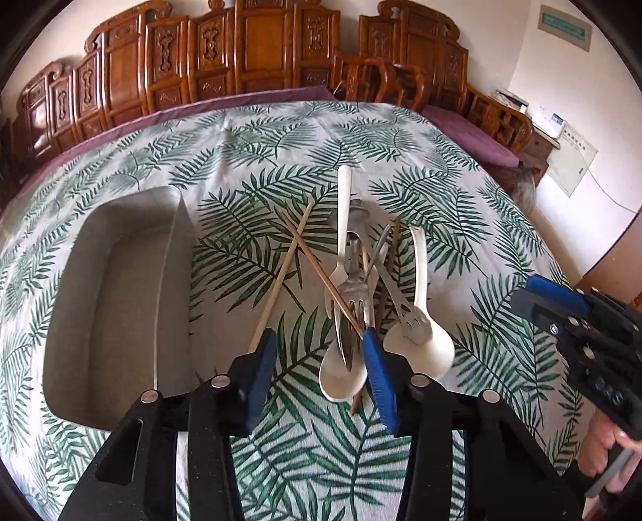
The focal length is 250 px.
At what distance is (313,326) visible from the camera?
7.35 inches

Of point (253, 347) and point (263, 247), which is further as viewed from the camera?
point (263, 247)

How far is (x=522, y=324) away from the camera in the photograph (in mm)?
201

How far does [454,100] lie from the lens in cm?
103.3

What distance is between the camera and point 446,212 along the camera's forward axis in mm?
289

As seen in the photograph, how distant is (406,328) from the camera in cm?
18.5

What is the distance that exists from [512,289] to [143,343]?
0.381 metres

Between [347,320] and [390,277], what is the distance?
5.9 cm

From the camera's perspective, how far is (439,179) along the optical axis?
1.095 ft

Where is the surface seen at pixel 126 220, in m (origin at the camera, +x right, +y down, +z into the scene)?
(-0.207, -0.056, 0.199)

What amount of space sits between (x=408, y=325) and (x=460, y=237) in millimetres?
153

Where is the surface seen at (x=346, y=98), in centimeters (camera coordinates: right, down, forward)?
(10.3, -70.9, 81.8)

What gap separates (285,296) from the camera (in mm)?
200

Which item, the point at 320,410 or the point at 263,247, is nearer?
the point at 320,410

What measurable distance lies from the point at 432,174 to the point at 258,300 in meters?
0.322

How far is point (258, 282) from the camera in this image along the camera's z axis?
0.670ft

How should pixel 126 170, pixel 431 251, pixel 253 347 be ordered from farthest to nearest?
pixel 126 170 > pixel 431 251 > pixel 253 347
